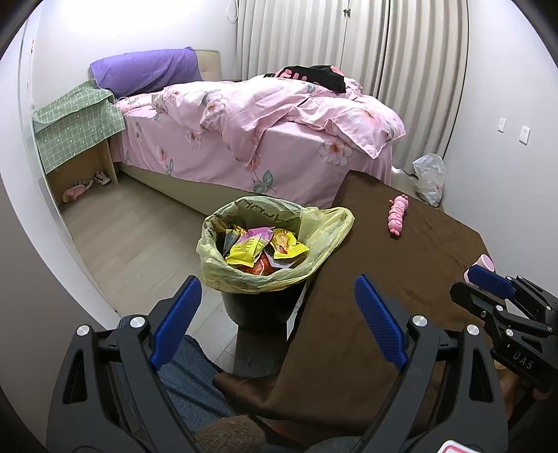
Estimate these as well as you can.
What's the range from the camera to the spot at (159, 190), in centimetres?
I'd estimate 124.9 centimetres.
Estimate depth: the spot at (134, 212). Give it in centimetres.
The depth is 114.7 centimetres.
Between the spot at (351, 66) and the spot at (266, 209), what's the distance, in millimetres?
I get 2248 millimetres.
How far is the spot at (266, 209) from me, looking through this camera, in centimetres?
It's about 46.2 centimetres away.
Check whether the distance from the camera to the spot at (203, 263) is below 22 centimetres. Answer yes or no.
no
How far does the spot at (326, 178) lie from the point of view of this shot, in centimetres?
Around 67.2 centimetres.
